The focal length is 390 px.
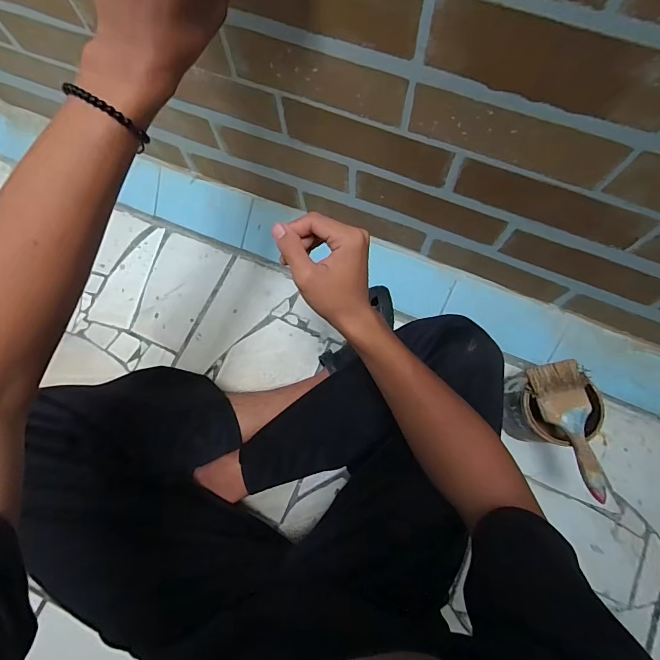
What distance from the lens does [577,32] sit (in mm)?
300

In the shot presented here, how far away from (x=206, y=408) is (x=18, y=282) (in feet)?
1.150

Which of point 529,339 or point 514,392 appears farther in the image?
point 529,339

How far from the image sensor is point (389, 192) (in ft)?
1.867

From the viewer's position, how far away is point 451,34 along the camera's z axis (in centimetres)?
33.6

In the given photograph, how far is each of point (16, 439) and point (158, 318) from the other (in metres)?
0.526

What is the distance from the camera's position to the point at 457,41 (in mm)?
340

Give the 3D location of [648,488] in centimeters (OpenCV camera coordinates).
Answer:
(53.0, 26.3, 64.8)

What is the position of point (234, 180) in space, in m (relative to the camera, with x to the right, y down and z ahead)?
(-0.178, -0.278, 0.724)

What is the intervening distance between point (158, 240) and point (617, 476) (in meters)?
0.952

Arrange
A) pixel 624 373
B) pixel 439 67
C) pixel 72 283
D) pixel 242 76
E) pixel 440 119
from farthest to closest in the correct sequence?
pixel 624 373 → pixel 242 76 → pixel 440 119 → pixel 439 67 → pixel 72 283

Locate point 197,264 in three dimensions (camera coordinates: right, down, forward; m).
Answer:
(-0.266, -0.132, 0.782)

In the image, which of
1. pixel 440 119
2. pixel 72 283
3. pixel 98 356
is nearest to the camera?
pixel 72 283

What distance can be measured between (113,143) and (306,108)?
379mm

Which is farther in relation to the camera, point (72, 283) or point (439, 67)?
point (439, 67)

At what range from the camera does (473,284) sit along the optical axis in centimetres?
68.6

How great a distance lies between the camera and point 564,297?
0.628 metres

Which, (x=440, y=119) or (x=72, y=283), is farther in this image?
(x=440, y=119)

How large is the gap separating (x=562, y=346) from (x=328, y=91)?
56.3 centimetres

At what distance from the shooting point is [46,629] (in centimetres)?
64.7

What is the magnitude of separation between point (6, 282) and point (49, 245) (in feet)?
0.112

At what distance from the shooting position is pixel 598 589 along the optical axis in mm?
629

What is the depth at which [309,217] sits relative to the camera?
383 mm
